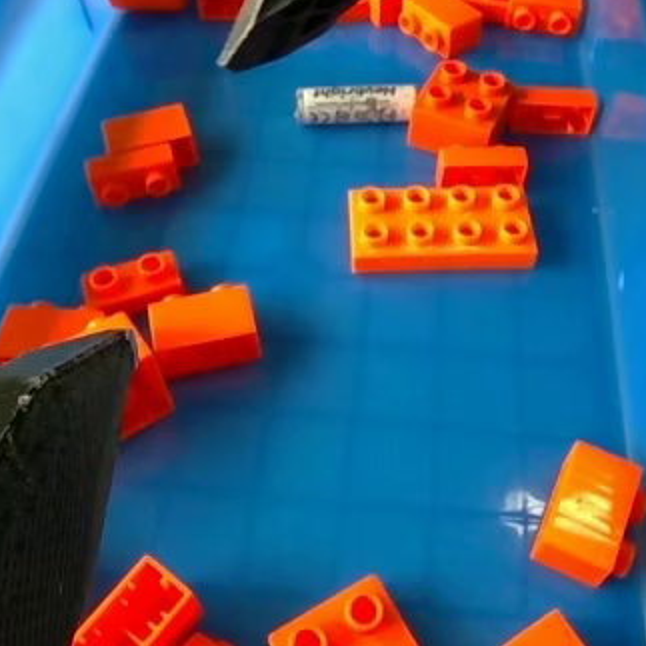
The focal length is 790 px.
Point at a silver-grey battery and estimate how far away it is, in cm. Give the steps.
Pixel: (361, 103)
Edges: (297, 104), (413, 104)
Span in pixels = 413 - 297 = 116 px
Actual span ≈ 4.1 cm
Distance from the camera = focal length × actual span / span in pixels = 790 × 4.1 / 116 = 27.9 cm
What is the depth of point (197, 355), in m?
0.219
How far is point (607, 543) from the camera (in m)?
0.185
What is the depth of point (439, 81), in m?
0.277
